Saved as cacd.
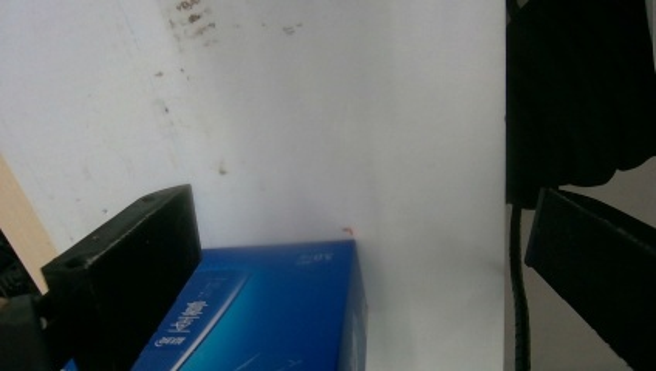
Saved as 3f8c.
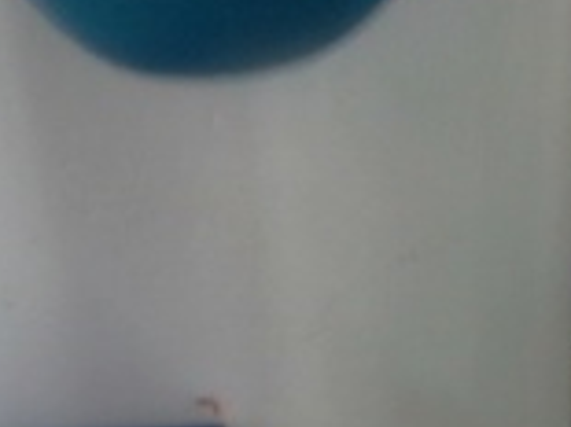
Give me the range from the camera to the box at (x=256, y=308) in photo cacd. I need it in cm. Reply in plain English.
The estimated depth of the box at (x=256, y=308) in photo cacd from the camera is 26.4 cm.
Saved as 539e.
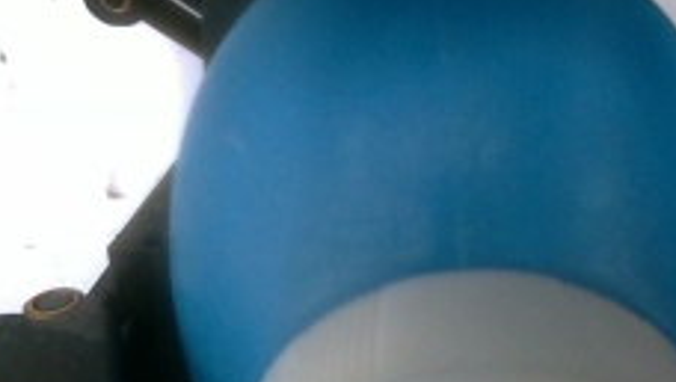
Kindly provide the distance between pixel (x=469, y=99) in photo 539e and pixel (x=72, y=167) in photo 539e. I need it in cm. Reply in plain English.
A string stretched from pixel (x=469, y=99) in photo 539e to pixel (x=72, y=167) in photo 539e would measure 27.5 cm.
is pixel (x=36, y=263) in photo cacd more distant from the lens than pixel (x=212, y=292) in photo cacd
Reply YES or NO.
YES
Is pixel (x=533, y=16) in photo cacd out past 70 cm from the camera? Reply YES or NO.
NO
